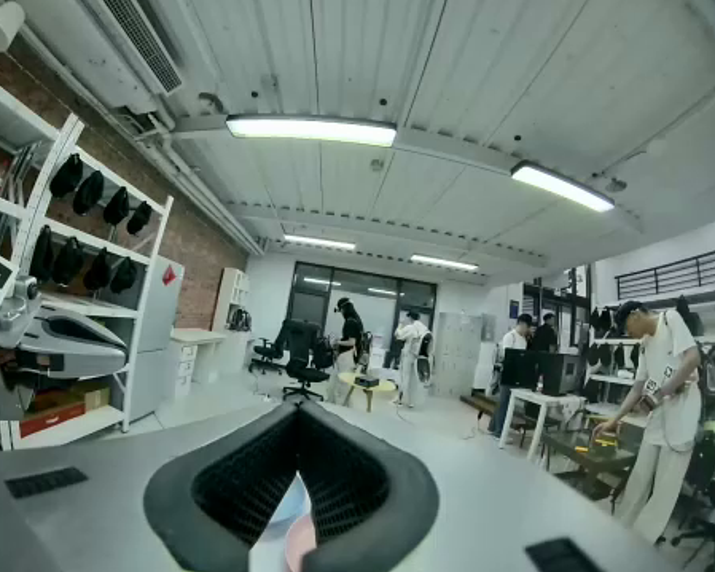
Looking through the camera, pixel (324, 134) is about 153 cm away.
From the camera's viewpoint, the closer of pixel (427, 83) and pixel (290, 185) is pixel (427, 83).
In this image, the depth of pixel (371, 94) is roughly 156 cm.
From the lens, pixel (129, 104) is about 105 cm away.
